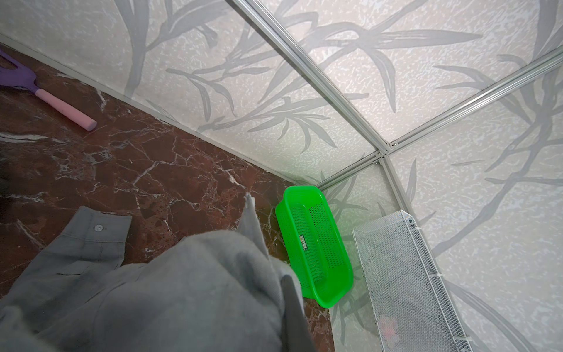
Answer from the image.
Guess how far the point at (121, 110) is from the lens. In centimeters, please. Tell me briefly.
In camera coordinates, the point at (121, 110) has a depth of 51.4 cm.

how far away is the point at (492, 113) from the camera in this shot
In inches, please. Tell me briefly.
The range from the camera to the point at (492, 113) is 23.8 in.

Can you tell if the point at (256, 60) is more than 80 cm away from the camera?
Nope.

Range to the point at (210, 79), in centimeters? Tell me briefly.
Looking through the camera, the point at (210, 79) is about 54.2 cm away.

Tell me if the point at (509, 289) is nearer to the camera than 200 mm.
Nope.

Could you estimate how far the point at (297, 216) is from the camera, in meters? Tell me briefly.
The camera is separated from the point at (297, 216) by 0.817 m.

